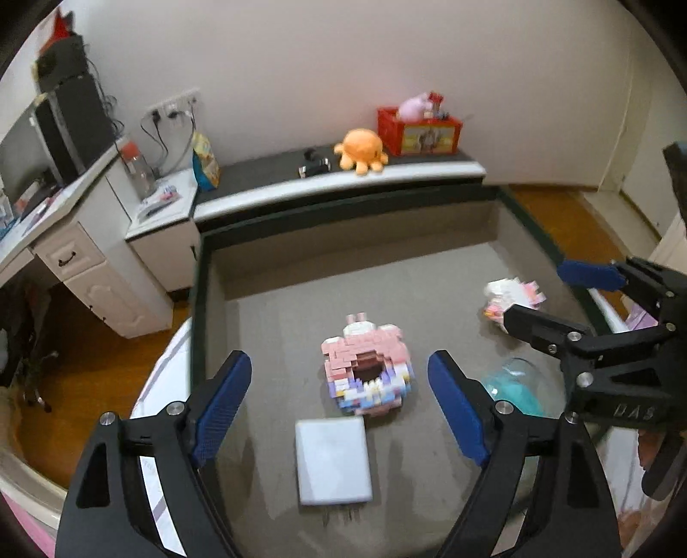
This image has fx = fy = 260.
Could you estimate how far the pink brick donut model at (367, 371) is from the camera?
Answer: 14.9 centimetres
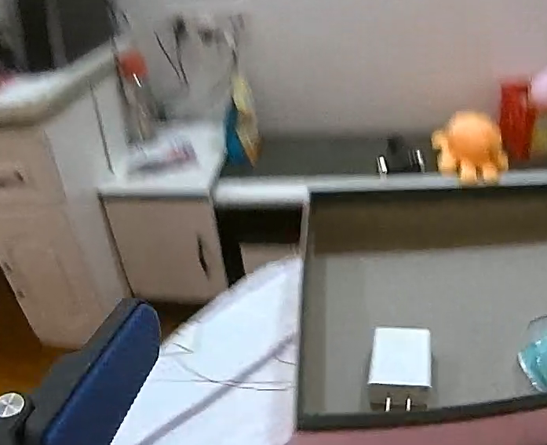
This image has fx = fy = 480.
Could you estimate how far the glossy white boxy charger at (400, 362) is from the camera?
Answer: 29.0 centimetres
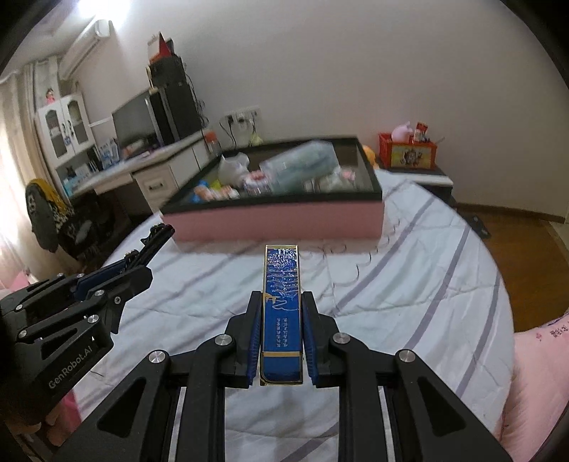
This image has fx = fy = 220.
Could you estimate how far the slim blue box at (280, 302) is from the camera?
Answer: 10.5 centimetres
